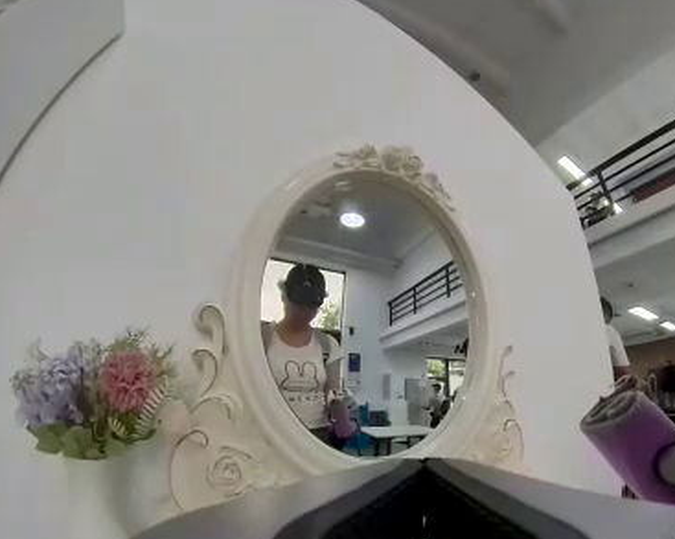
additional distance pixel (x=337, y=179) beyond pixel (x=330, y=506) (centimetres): 52.9
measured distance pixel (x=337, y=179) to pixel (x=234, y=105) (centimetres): 29.5
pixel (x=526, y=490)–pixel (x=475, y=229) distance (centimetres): 69.8
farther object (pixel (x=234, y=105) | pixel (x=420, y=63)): pixel (x=420, y=63)
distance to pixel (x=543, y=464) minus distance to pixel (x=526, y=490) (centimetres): 38.2
